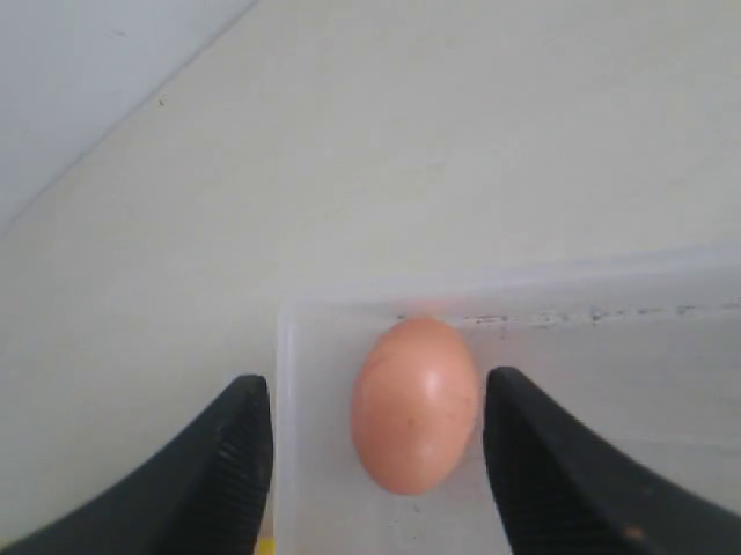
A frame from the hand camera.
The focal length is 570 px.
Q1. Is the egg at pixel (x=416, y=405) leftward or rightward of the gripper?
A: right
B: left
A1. A

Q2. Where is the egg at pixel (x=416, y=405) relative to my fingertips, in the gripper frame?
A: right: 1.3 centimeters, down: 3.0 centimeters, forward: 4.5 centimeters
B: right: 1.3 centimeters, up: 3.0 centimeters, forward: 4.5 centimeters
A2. A

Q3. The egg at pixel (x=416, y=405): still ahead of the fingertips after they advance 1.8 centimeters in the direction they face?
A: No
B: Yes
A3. B

